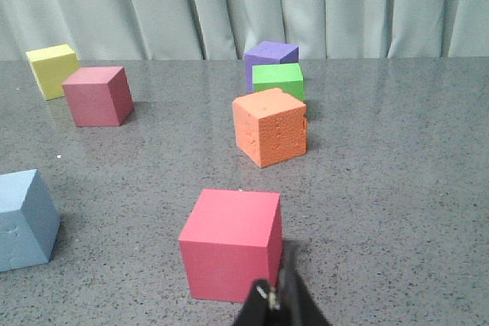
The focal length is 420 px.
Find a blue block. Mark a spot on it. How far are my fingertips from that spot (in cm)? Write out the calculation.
Where the fingertips would meet: pixel (281, 310), depth ≈ 11.7 cm
Blue block: pixel (29, 217), depth ≈ 33.9 cm
Ahead = object depth - fingertip depth = 33.9 - 11.7 = 22.2 cm
Right of the fingertips ≈ -19.5 cm
Down from the fingertips ≈ -1.4 cm
Total distance = √(ahead² + right² + down²) = √(22.2² + (-19.5)² + (-1.4)²) = 29.6 cm
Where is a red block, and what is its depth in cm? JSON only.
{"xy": [230, 239], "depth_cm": 28.2}
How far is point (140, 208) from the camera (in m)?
0.414
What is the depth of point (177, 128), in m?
0.550
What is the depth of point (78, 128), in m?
0.561
